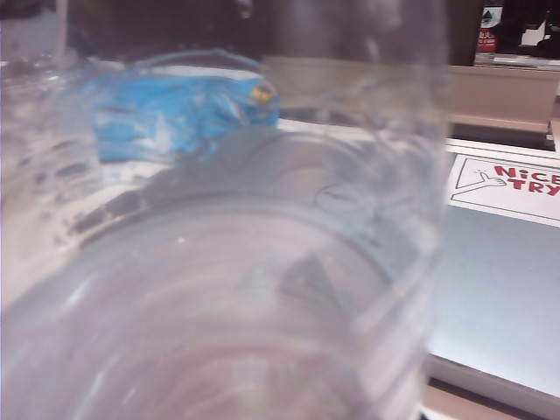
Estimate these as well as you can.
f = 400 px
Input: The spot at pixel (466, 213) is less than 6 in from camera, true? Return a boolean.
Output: False
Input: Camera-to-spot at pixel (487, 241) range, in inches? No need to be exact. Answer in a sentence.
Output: The spot at pixel (487, 241) has a depth from the camera of 9 in.
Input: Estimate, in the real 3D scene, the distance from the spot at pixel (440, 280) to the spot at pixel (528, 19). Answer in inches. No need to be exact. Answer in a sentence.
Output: The distance separating the spot at pixel (440, 280) and the spot at pixel (528, 19) is roughly 54 in.
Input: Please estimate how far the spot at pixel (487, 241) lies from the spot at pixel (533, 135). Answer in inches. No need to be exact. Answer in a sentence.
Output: The real-world distance between the spot at pixel (487, 241) and the spot at pixel (533, 135) is approximately 10 in.
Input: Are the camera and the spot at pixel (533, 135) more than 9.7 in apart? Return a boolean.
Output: True
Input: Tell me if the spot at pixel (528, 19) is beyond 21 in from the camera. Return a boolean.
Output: True
